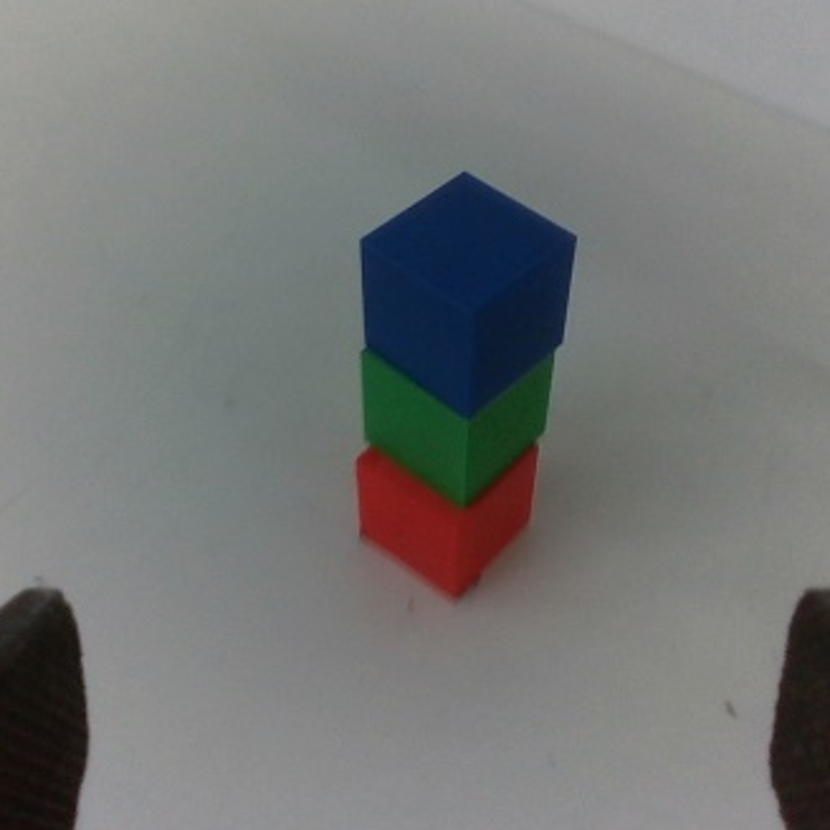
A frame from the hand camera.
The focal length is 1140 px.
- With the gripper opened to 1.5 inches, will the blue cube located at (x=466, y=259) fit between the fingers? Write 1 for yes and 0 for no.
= 0
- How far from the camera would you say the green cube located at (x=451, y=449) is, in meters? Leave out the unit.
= 0.388
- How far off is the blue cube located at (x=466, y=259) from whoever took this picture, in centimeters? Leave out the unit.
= 35.0
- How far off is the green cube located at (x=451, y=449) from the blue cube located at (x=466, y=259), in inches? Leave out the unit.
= 2.8
